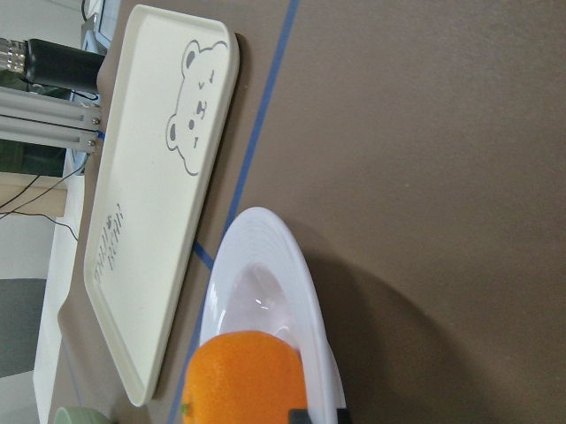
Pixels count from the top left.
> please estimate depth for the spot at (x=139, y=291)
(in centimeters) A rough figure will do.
46 centimeters
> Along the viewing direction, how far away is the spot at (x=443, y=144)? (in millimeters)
191 millimeters
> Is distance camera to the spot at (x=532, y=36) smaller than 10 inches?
yes
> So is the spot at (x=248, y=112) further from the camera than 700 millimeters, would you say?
no
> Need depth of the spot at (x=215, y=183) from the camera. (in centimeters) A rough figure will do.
35 centimeters
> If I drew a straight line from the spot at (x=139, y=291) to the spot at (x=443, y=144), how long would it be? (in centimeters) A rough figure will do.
38 centimeters
